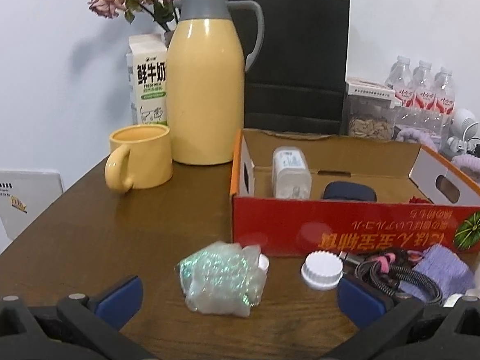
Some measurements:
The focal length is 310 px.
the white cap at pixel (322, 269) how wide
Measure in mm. 40 millimetres
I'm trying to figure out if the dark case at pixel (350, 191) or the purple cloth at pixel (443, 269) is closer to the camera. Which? the purple cloth
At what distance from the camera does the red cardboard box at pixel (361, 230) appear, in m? 0.289 metres
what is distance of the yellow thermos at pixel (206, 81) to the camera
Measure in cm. 46.0 centimetres
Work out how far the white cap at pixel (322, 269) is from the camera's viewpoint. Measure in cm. 27.2 centimetres
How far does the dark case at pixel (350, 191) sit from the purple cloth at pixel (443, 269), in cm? 16.5 centimetres
